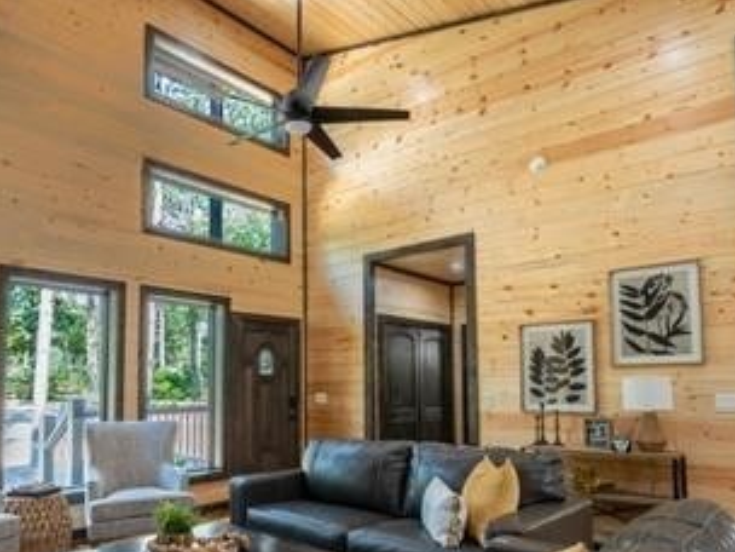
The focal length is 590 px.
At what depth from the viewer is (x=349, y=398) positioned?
636cm

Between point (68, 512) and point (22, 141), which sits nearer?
point (68, 512)

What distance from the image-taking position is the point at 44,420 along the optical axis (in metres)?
4.62

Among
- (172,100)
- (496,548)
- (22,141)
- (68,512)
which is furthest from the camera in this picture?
(172,100)

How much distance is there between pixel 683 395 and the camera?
4651 mm

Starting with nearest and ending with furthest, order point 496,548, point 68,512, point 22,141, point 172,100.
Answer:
point 496,548 → point 68,512 → point 22,141 → point 172,100

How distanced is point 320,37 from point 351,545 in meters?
5.42

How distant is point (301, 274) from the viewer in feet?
22.8

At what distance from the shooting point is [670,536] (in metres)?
1.43

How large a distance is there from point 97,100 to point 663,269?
16.2ft

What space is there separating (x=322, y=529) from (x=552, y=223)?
347cm

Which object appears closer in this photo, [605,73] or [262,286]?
[605,73]

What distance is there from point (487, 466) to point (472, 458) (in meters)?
0.21

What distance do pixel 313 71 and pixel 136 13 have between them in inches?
83.3

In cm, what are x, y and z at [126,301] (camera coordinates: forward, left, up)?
(514, 217, -26)

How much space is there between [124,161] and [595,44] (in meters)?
4.24

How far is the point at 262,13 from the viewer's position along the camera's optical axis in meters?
6.50

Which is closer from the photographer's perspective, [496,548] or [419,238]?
[496,548]

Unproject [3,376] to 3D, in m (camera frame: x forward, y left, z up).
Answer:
(4.23, 2.79, -0.78)

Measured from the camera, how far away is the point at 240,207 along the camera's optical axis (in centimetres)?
656

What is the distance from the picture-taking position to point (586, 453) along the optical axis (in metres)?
4.73

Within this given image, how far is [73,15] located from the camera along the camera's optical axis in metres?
5.20

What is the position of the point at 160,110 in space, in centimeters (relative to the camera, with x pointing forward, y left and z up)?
(575, 200, 152)
